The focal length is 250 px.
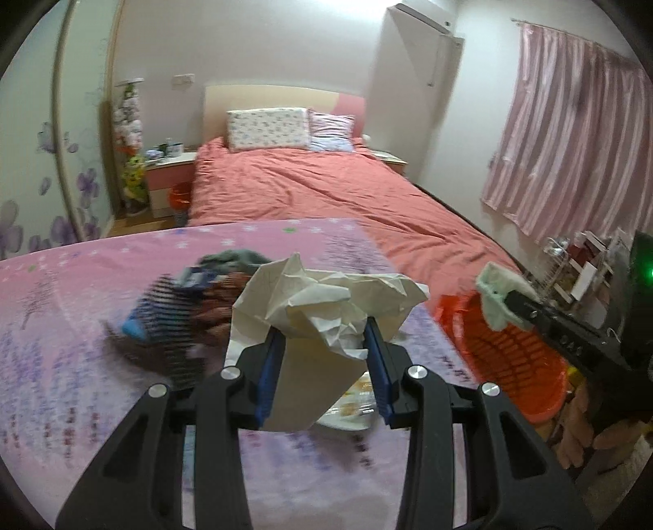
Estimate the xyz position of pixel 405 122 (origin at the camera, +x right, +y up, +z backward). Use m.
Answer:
(0.913, 1.651, -2.431)

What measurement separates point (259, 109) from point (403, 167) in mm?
1523

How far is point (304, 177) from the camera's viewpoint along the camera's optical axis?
4.653 feet

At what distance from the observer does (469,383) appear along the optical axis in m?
0.241

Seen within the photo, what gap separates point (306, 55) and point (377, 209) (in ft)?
5.533

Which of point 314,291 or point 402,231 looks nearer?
point 314,291

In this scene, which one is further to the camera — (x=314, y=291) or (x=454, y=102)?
(x=454, y=102)

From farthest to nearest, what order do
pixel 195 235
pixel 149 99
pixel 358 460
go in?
1. pixel 149 99
2. pixel 195 235
3. pixel 358 460

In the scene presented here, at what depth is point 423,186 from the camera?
117.91 inches

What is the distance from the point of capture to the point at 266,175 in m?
1.389

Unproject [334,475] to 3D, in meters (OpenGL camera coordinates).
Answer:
(0.008, -0.177, -0.157)

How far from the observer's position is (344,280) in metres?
0.119

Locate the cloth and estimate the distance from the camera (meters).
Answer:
[496, 298], 0.190 meters

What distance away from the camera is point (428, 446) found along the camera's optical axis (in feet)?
0.150

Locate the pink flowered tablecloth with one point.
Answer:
[61,387]

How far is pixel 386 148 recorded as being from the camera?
2.572 m

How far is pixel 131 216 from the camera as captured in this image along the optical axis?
5.536ft

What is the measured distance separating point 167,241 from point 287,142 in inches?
69.03

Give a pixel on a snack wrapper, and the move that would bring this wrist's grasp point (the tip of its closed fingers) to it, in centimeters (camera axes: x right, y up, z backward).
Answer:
(351, 408), offset (2.4, -9.3, -6.9)

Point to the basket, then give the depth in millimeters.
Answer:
[514, 359], 404 millimeters

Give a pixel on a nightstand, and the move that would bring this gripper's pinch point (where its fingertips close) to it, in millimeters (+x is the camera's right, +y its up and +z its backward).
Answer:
[167, 179], offset (-1198, 694, -1431)

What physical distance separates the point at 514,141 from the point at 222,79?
8.869 feet
